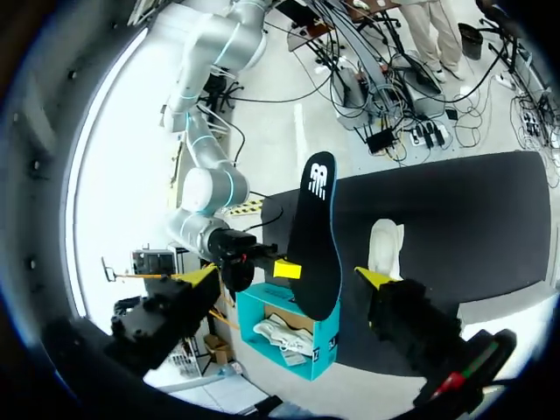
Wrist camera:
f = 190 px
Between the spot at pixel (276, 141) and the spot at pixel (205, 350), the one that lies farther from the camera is the spot at pixel (205, 350).
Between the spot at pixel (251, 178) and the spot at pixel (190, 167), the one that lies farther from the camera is the spot at pixel (190, 167).
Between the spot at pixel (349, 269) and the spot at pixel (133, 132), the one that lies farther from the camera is the spot at pixel (133, 132).
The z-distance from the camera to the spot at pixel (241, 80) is 2.8 metres.
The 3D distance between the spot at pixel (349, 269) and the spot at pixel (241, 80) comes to 3.6 metres.
